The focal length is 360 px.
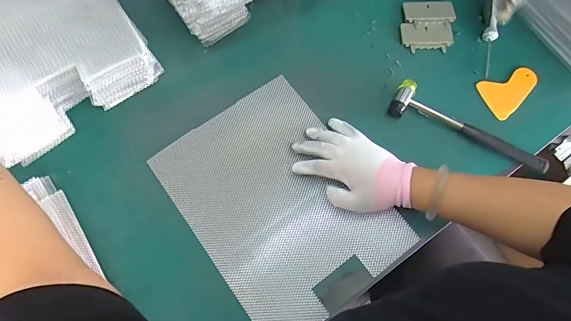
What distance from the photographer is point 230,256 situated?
19.91 inches

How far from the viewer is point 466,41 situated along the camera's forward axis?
23.35 inches

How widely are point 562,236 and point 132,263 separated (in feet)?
1.665

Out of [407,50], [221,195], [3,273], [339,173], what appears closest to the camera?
[3,273]

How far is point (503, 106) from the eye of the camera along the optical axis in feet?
1.901

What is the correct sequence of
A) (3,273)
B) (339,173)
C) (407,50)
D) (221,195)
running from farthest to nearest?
(407,50) > (221,195) > (339,173) > (3,273)

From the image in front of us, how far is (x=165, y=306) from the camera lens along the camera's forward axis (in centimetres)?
45.8

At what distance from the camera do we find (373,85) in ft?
1.901

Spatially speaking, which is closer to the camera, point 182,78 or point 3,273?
point 3,273

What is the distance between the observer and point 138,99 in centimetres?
58.6

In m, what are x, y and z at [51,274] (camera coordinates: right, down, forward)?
(-0.185, 0.091, 0.295)

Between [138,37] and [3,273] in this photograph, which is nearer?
[3,273]

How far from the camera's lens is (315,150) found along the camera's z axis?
0.512 metres

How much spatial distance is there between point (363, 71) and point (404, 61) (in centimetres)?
7.0

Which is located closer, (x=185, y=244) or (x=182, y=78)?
(x=185, y=244)

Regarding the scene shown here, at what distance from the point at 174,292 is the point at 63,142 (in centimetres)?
29.1

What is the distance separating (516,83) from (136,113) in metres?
0.617

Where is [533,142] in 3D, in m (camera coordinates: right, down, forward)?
(0.545, -0.040, 0.760)

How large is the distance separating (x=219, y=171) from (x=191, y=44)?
0.226 metres

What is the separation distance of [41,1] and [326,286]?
0.610 meters

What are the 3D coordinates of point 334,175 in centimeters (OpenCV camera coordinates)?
(6.8, 2.0, 49.3)

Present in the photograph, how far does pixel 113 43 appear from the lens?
537 mm

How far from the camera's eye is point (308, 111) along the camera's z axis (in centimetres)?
56.5
